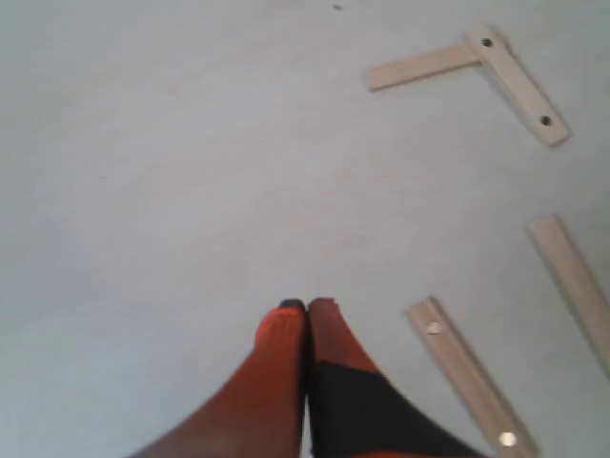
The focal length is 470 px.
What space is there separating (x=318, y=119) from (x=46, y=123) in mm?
206

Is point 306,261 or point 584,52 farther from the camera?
point 584,52

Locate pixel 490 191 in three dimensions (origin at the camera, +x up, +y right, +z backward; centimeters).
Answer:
(1.2, 13.2, -33.4)

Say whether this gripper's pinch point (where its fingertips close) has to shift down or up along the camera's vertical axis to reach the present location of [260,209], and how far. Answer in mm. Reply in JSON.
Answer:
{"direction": "up", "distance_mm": 31}

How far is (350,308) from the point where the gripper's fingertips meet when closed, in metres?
0.195

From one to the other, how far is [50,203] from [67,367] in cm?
11.4

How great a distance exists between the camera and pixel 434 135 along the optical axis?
13.77 inches

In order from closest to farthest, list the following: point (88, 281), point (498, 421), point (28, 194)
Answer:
point (498, 421) < point (88, 281) < point (28, 194)

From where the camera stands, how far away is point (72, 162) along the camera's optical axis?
0.346 metres

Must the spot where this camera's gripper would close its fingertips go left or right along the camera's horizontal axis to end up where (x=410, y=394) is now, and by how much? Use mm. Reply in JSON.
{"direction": "right", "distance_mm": 64}

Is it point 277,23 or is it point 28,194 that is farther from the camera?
point 277,23

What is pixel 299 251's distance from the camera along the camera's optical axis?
32.2 cm

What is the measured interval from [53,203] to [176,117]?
0.106 m

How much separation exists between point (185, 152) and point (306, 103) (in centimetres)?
9.9

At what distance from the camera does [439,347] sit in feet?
0.979

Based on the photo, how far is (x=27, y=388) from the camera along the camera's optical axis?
29.5cm

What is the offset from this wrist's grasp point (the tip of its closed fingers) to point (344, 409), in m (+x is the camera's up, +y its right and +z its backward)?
(0.002, 0.004, 0.049)

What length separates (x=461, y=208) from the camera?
0.330 meters

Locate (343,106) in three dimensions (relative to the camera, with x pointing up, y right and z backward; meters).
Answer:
(0.078, 0.030, -0.359)

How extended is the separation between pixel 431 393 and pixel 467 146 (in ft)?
0.569

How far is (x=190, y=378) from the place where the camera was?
0.296 meters

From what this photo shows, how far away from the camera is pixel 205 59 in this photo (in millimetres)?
376

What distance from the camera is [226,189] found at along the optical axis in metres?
0.338

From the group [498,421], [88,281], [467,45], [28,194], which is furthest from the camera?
[467,45]

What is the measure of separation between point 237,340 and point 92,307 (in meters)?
0.098

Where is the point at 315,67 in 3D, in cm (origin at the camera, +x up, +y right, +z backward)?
(11.1, 1.0, -37.2)
